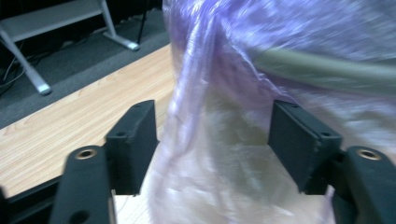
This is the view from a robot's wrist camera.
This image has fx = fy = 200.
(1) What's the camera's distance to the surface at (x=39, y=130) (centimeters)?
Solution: 31.8
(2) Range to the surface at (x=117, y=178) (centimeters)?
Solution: 7.6
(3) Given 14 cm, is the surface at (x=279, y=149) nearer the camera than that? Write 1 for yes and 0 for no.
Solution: 1
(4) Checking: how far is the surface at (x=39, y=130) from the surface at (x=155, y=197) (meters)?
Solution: 0.226
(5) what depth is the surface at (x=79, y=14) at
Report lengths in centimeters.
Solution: 162.7
